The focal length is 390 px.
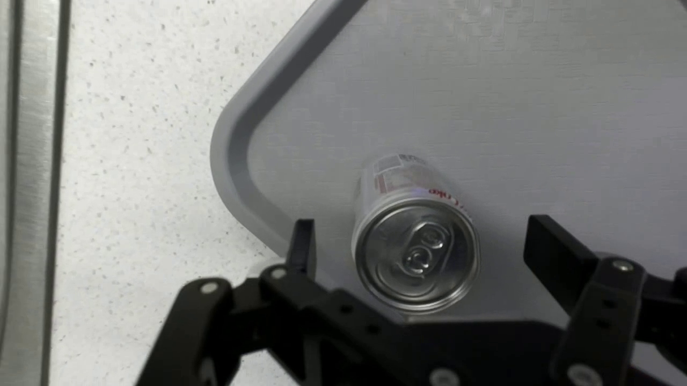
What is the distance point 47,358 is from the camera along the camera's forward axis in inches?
12.25

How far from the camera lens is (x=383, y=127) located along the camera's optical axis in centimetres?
26.3

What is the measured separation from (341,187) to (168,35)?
148 millimetres

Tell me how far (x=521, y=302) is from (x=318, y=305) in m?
0.246

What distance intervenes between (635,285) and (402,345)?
0.242ft

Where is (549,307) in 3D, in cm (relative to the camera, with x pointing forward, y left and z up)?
(29.3, -15.0, -8.4)

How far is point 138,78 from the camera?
0.844 feet

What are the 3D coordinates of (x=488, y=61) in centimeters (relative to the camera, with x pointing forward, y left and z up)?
(25.0, -9.0, 8.4)

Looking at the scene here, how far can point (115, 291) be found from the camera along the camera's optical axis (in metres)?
0.295

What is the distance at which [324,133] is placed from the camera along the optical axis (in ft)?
0.868

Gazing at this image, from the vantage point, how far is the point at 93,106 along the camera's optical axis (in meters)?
0.263

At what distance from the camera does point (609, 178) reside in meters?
0.267

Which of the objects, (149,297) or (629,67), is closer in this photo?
(629,67)

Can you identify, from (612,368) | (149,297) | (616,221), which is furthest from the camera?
(149,297)

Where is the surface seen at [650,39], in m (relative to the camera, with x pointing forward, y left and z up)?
(0.244, -0.188, 0.096)

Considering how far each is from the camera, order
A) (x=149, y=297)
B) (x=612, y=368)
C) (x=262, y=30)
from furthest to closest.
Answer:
1. (x=149, y=297)
2. (x=262, y=30)
3. (x=612, y=368)

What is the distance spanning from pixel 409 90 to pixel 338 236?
0.112m

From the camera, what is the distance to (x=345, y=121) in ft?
0.860

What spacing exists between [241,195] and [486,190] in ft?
0.550

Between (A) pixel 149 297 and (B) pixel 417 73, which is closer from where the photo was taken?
(B) pixel 417 73

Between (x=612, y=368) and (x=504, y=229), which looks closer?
(x=612, y=368)

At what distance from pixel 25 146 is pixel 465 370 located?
0.312 m

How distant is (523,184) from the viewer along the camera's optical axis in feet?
0.886
